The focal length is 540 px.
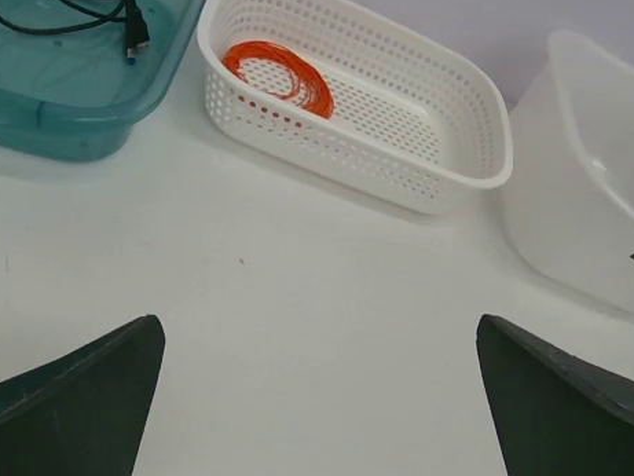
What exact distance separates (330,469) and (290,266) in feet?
0.602

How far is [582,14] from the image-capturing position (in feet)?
2.436

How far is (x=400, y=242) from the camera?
0.574 m

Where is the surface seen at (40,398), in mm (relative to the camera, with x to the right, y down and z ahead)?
(-45, 26, 87)

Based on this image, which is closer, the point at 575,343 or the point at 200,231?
the point at 200,231

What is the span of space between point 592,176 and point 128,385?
0.506 metres

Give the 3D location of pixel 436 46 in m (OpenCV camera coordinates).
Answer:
(0.149, -0.238, 0.679)

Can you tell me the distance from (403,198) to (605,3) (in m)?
0.429

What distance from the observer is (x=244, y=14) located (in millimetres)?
642

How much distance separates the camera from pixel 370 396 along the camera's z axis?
0.453 meters

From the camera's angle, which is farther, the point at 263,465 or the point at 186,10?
the point at 186,10

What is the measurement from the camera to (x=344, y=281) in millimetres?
515

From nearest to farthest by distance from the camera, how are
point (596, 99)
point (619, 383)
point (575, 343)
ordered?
point (619, 383) < point (575, 343) < point (596, 99)

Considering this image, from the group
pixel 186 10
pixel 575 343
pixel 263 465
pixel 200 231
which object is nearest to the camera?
pixel 263 465

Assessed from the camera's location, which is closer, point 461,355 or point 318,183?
point 461,355

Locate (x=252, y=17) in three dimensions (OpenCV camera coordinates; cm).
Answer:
(-7.7, -26.2, 65.5)

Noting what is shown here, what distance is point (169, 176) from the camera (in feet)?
1.679

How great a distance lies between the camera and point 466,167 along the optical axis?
0.646m

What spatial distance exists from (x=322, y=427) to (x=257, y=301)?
0.389 ft

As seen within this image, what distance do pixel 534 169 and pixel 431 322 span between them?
0.223 metres

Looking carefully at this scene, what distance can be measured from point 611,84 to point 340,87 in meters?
0.388

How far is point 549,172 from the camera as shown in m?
0.573

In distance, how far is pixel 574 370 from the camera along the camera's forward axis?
0.099 m
